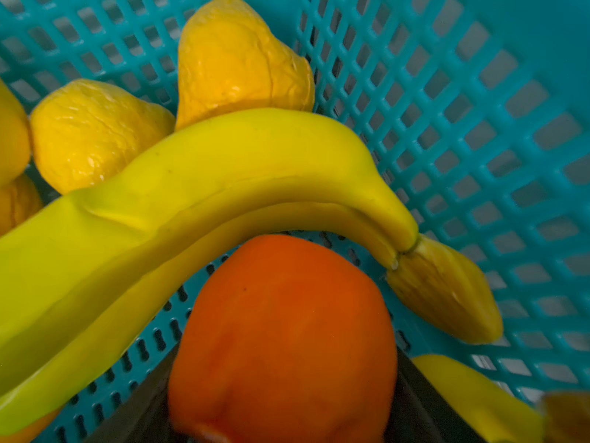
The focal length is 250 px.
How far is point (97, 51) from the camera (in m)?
0.119
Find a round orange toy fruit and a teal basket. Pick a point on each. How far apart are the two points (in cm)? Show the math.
Round orange toy fruit: pixel (285, 368), depth ≈ 5.7 cm
Teal basket: pixel (489, 97), depth ≈ 7.2 cm
Difference in the image plane ≈ 8.8 cm
Depth difference = 7.2 - 5.7 = 1.5 cm
Distance = √(difference in the image plane² + depth difference²) = √(8.8² + 1.5²) = 8.9 cm
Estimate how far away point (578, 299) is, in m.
0.069
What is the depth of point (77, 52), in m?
0.117
